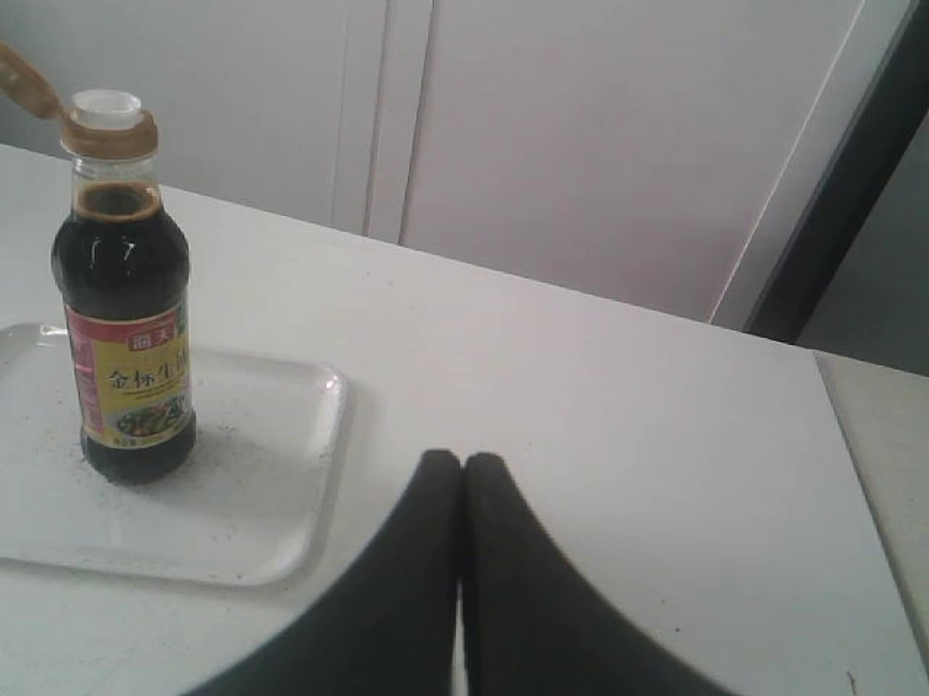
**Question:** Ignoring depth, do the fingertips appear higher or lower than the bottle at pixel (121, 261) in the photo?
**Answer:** The fingertips are lower in the photo.

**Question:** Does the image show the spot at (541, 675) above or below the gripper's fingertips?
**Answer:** The spot at (541, 675) appears below the gripper's fingertips in the image.

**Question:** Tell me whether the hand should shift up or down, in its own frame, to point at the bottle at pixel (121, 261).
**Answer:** Move down.

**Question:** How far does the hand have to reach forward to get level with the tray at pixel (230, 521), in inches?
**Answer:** Estimated 10.6 in.

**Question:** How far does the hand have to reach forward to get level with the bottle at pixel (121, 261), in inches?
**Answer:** Estimated 9.8 in.

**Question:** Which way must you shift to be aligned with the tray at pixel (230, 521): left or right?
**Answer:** That's left.

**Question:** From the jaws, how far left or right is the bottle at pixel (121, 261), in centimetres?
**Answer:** From here, 16.8 cm left.

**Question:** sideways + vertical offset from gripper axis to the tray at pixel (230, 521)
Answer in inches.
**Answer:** It's 5.5 in left and 7.9 in down.

